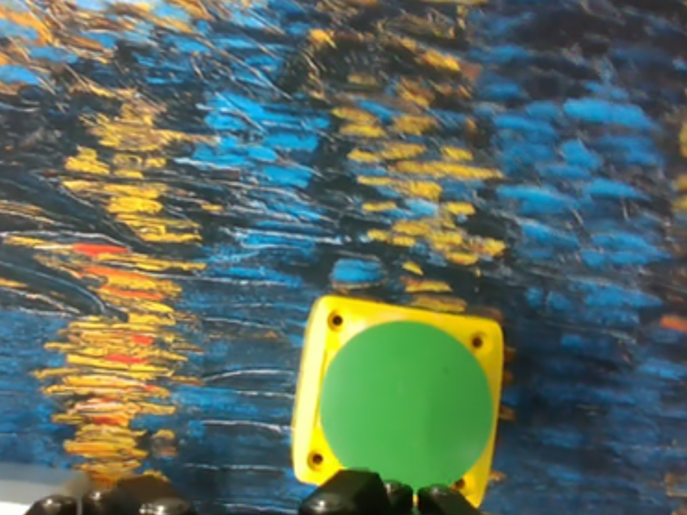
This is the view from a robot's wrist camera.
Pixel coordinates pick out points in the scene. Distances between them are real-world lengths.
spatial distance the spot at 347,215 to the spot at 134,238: 9.8 cm
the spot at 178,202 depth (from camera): 37.8 cm
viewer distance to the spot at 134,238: 37.6 cm
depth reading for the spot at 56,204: 37.4 cm
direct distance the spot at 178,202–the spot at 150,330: 6.0 cm
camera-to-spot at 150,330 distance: 37.4 cm
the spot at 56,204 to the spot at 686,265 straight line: 28.6 cm
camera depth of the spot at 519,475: 38.1 cm
